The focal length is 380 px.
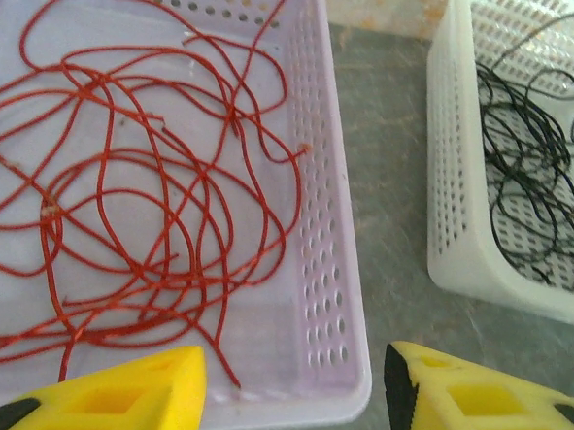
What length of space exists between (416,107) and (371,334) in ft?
0.80

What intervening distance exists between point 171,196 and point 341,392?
17.5 cm

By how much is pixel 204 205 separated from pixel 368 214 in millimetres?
137

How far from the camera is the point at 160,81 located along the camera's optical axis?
0.31 m

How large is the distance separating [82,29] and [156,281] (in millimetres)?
223

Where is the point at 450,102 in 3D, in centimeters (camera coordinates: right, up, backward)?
(13.3, 9.2, -31.0)

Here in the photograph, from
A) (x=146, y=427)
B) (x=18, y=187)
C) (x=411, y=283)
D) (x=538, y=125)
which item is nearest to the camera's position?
(x=146, y=427)

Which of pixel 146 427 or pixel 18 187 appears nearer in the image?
pixel 146 427

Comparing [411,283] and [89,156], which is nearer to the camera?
[89,156]

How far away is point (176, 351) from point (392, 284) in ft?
0.80

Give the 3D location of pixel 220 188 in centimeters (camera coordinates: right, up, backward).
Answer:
(-5.0, 2.0, -29.0)

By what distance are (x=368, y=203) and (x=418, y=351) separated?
0.25m

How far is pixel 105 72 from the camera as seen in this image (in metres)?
0.30

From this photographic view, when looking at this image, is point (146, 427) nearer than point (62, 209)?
Yes

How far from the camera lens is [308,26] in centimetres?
30.6

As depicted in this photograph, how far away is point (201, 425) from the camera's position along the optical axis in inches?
6.11

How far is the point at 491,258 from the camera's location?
0.672 ft

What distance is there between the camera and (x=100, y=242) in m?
0.25

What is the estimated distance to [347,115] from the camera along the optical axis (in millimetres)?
366

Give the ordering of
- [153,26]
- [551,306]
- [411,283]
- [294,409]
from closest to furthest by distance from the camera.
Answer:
1. [294,409]
2. [551,306]
3. [411,283]
4. [153,26]

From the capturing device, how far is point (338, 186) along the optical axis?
0.23 metres

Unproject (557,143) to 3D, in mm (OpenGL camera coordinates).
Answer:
(293, 78, -412)

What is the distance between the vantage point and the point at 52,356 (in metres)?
0.22
